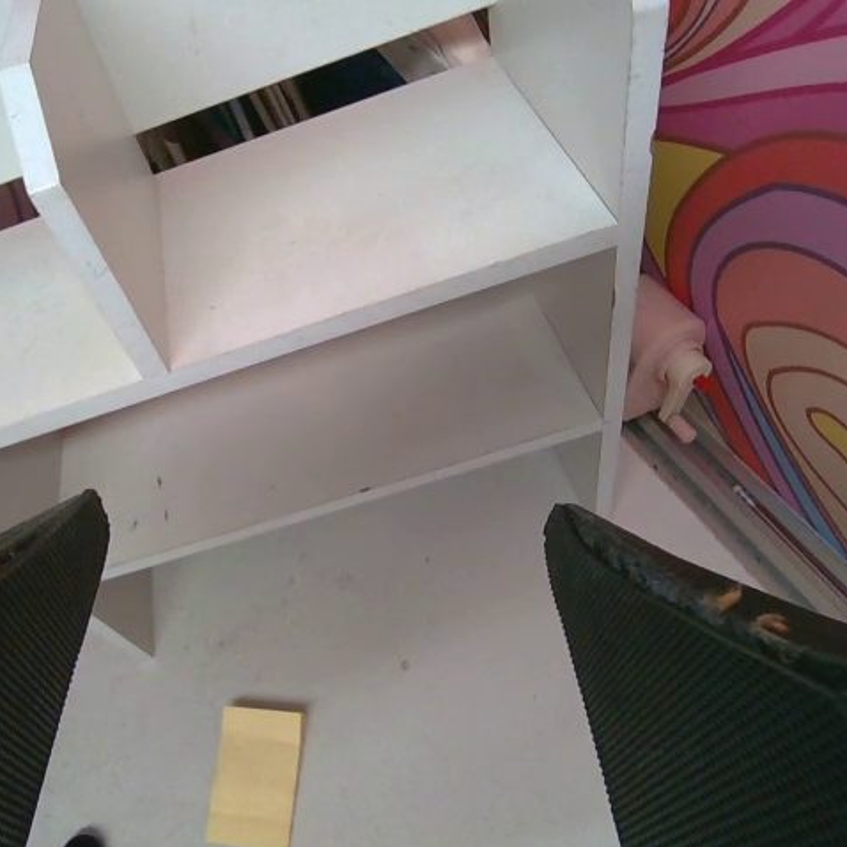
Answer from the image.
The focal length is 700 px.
The small yellow paper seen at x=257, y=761 sideways from the fingers: how far? Use centimetres. A rough figure will do. Positive means right.

-4

How far away from the viewer does the small yellow paper sit? Use centimetres. A rough figure will do.

42

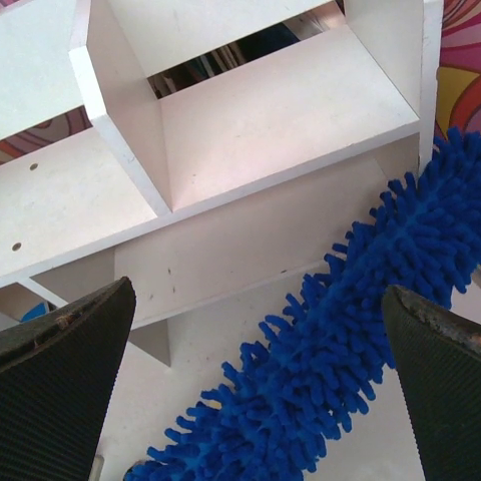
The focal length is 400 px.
The long blue fluffy microfiber duster sideways from the fingers: how far? Use centimetres. A rough figure will do. Count right as positive.

2

How far away from the viewer does the long blue fluffy microfiber duster sit? Use centimetres. A rough figure will do.

26

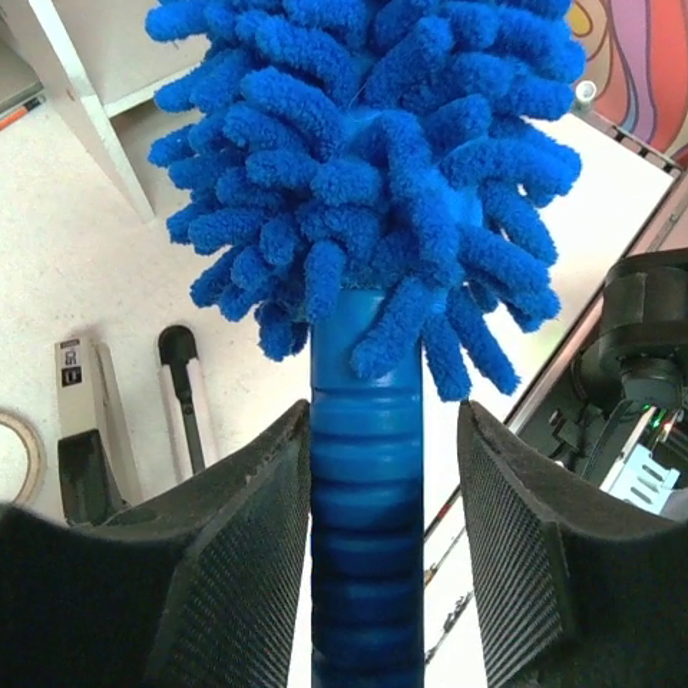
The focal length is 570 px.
How far away from the viewer does the ribbed blue handle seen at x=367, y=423 sit? Use centimetres. A rough figure will do.

12

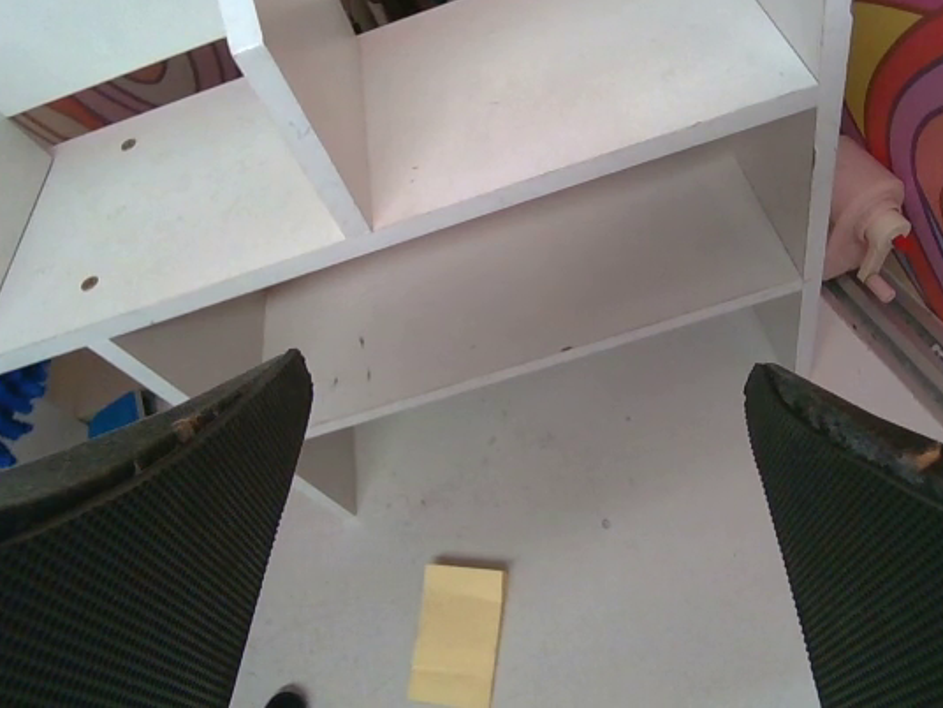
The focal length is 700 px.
How far away from the viewer does the small yellow paper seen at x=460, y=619 sit? Use centimetres. A rough figure will do.

42

